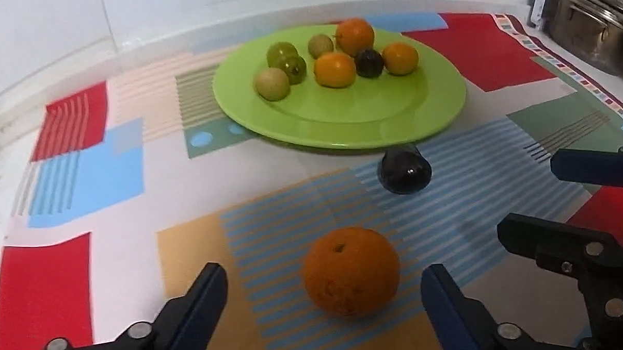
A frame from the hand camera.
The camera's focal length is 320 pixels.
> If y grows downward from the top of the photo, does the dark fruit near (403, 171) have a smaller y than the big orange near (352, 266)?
yes
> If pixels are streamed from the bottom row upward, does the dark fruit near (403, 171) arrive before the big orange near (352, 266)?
no
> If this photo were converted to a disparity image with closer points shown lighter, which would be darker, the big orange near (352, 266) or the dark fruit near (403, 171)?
the dark fruit
